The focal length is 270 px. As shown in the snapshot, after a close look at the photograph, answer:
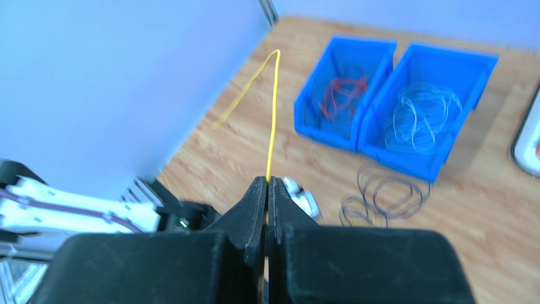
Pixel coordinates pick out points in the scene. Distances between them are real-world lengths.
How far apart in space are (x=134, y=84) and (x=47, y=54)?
0.196m

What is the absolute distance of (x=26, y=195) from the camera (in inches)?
13.23

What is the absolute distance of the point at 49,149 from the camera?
661mm

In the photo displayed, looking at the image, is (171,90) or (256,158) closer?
(256,158)

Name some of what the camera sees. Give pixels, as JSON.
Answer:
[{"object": "yellow cable", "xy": [272, 114]}]

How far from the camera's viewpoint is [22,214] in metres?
0.326

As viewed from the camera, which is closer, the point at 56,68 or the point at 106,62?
the point at 56,68

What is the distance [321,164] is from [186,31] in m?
0.544

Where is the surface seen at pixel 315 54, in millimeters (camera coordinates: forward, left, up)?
(811, -144, 286)

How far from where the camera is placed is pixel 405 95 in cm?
62.5

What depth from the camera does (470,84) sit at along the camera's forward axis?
540 mm

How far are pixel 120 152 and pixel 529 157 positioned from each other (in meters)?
0.948

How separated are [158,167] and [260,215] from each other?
887 millimetres

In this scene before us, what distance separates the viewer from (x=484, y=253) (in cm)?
45.3

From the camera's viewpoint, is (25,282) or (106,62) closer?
(106,62)

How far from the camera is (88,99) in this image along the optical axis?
677 millimetres

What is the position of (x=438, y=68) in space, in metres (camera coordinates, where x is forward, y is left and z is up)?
(0.556, -0.354, 0.167)

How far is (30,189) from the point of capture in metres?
0.340
